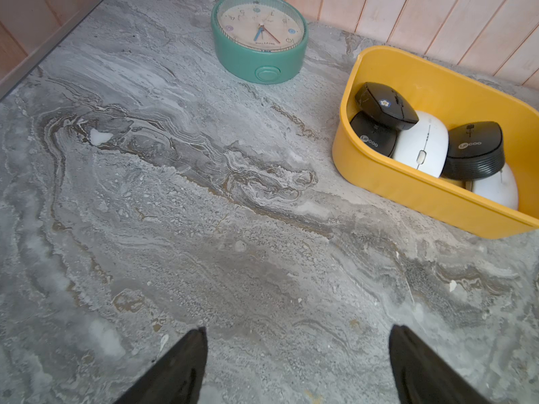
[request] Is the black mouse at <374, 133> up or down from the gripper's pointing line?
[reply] Up.
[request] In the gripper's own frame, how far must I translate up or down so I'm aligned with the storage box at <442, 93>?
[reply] Up 0.079m.
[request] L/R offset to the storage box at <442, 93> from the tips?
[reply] Right 0.180m.
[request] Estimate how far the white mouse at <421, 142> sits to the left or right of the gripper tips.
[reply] Right 0.139m.
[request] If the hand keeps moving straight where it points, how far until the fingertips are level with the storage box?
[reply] 0.250m.
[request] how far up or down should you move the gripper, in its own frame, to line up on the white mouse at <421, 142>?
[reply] Up 0.034m.
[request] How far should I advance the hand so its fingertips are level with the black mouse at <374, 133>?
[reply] 0.188m.
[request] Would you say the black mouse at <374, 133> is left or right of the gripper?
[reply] Right.
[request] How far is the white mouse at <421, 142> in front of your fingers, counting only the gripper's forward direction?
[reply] 0.195m.
